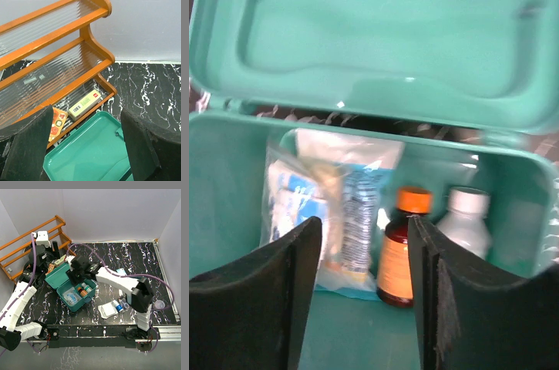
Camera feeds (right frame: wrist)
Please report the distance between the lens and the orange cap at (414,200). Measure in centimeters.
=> It's about 24.5 cm away.
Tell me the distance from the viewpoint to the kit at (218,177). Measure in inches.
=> 8.5 in.
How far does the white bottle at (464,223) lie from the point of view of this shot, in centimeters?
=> It's roughly 23.7 cm from the lens.
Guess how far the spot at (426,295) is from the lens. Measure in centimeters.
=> 9.8 cm, roughly.
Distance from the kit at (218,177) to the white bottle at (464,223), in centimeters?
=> Just about 18.6 cm.
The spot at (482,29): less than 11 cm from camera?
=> no
